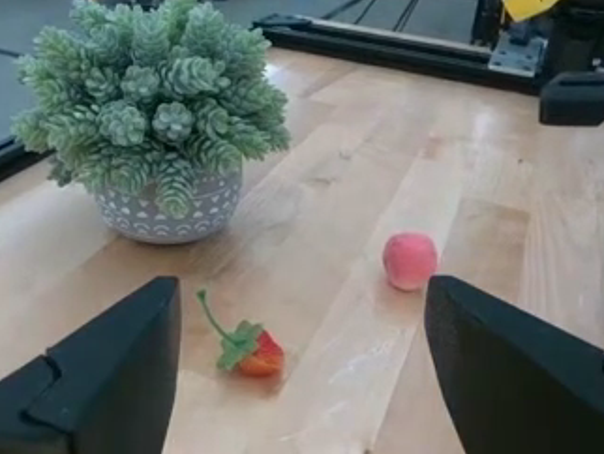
Tearing strips off a print of this image starting at its top, which of the spiky green ball plant or the strawberry near (252, 355) is torn away first?
the spiky green ball plant

If you flipped this picture across its vertical axis, on which side of the spiky green ball plant would the pink-red ball be: right or left?
left

If the arm is centered on the strawberry near (252, 355) and needs to be centered on the spiky green ball plant, does it move right or left in the camera view?
left

With a dark bar growing down from the image's top, would the spiky green ball plant stay uncovered longer than the pink-red ball?
no

Which way should the pink-red ball slide to reach the farther side edge of the photo, left or right?
left

